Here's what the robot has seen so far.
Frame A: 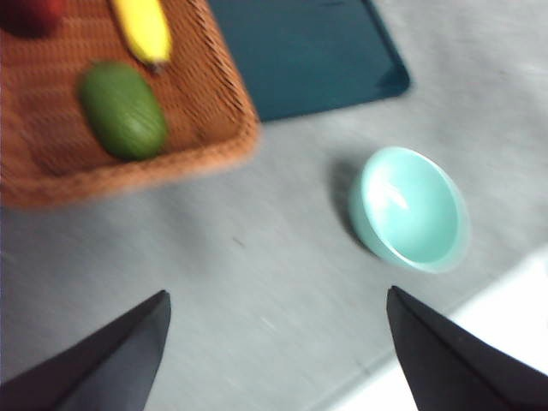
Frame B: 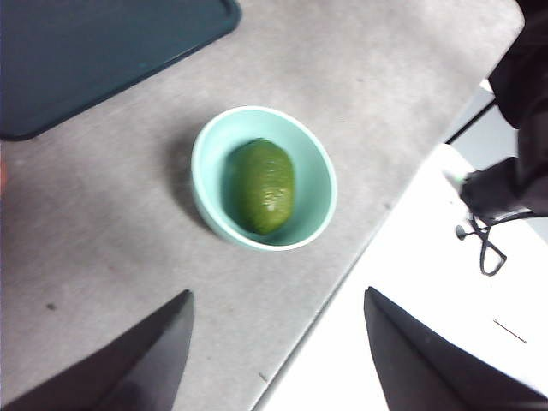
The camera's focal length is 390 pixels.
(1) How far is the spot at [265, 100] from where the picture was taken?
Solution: The range from the camera to the spot at [265, 100] is 401 millimeters.
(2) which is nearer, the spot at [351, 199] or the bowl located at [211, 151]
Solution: Comparing the spot at [351, 199] with the bowl located at [211, 151], the nearer to the camera is the bowl located at [211, 151].
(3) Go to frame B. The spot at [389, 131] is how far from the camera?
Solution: Along the camera's viewing axis, the spot at [389, 131] is 471 millimeters out.
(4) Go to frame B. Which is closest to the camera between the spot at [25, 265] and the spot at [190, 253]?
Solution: Between the spot at [25, 265] and the spot at [190, 253], the lens is nearest to the spot at [25, 265].
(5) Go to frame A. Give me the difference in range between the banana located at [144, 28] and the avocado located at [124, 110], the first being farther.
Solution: The depth of the banana located at [144, 28] minus the depth of the avocado located at [124, 110] comes out to 50 millimeters.
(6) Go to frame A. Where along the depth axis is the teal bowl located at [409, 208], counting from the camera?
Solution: The teal bowl located at [409, 208] appears at a camera distance of 438 millimeters.
